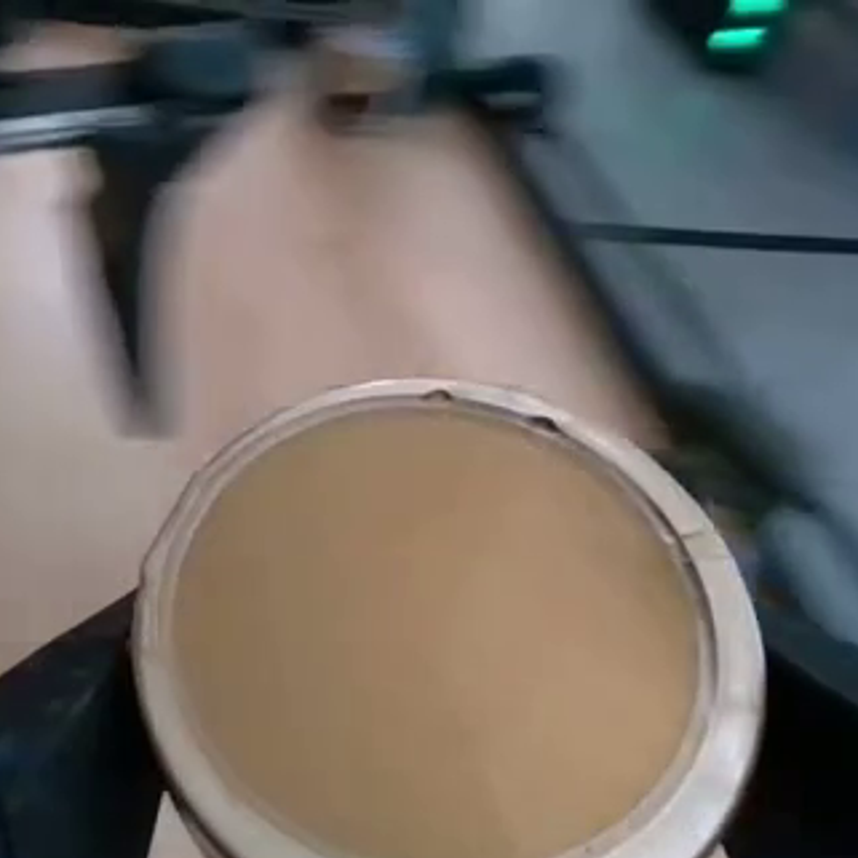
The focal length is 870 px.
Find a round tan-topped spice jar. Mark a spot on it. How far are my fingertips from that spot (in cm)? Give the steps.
Where the fingertips would meet: pixel (410, 629), depth ≈ 10.9 cm
Round tan-topped spice jar: pixel (434, 642), depth ≈ 8.2 cm
Forward = object depth − fingertip depth = 8.2 − 10.9 = -2.7 cm
Right of the fingertips ≈ 0.0 cm
Down from the fingertips ≈ -0.3 cm
Distance = √(forward² + right² + down²) = √((-2.7)² + 0.0² + (-0.3)²) = 2.7 cm
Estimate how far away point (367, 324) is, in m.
0.427
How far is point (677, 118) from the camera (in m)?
2.842
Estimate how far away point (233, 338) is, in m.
0.397
